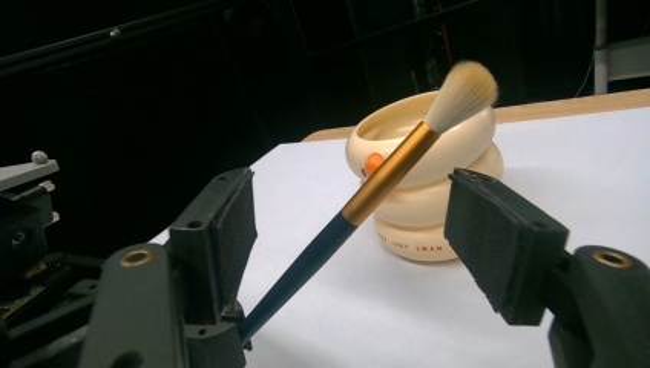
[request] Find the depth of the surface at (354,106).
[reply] 156.1 centimetres.
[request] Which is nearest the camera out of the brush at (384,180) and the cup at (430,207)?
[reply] The brush.
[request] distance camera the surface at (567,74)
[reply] 145.1 centimetres.
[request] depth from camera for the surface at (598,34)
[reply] 125.1 centimetres.
